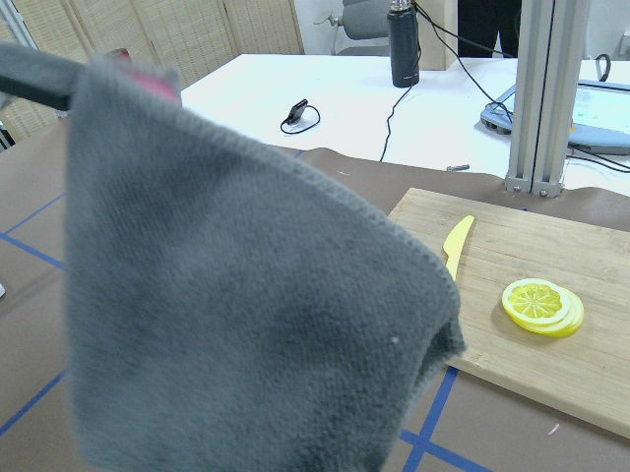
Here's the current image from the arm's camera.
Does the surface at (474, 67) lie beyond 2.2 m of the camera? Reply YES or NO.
NO
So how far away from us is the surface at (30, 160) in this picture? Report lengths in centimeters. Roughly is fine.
106 cm
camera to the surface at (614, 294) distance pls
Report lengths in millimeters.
449 mm
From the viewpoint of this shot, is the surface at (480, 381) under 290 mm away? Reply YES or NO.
NO
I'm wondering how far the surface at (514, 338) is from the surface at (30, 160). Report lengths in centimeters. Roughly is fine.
110 cm
